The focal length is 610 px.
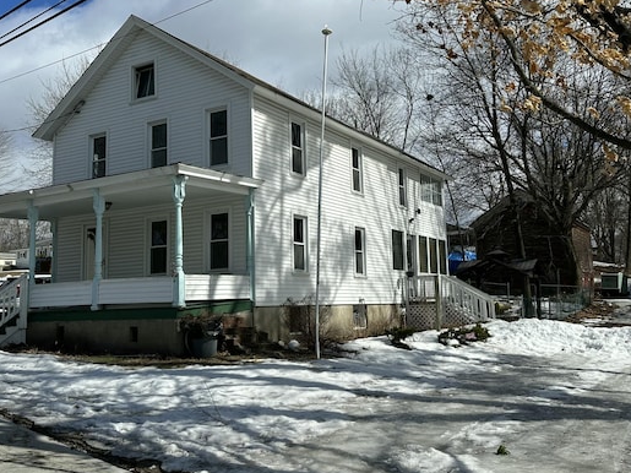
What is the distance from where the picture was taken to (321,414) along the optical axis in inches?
320

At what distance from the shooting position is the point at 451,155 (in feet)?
108

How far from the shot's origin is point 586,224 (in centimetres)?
4441

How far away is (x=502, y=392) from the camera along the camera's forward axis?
1013 centimetres

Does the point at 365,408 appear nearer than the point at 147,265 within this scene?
Yes

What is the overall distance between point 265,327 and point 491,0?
10.2 metres

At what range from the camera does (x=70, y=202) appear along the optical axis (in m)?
16.5

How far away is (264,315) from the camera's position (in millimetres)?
15721

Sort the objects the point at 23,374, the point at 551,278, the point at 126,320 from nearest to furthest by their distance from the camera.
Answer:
the point at 23,374
the point at 126,320
the point at 551,278

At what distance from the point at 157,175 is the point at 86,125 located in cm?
694

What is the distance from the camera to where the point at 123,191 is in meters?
14.5

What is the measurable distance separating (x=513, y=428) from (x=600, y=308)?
2703 centimetres

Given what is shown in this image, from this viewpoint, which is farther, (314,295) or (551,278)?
(551,278)

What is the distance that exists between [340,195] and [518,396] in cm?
1073

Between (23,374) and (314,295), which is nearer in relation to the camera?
(23,374)

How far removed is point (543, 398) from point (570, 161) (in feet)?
77.3

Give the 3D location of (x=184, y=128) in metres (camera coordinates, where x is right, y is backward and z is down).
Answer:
(-3.69, -16.95, -3.05)

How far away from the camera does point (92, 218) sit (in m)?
18.4

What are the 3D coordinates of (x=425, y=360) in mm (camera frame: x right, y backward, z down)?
(2514, -13912, 2836)

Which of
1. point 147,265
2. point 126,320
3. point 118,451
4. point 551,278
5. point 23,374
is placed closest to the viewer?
point 118,451

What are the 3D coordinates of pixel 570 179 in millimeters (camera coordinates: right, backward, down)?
(12876, -30725, -2885)

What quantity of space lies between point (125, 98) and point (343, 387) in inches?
484

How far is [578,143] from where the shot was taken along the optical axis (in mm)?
29851
